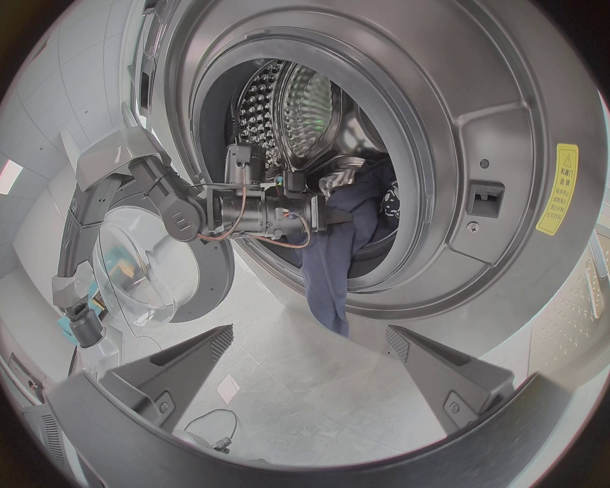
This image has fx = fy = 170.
Question: Range to pixel x=268, y=304? [inches]
Answer: roughly 27.5 inches

Question: I want to know how far pixel x=183, y=161 is from the camera. [inches]
Answer: roughly 10.1 inches

Question: i need the depth for pixel x=417, y=150
[inches]
Answer: roughly 2.9 inches

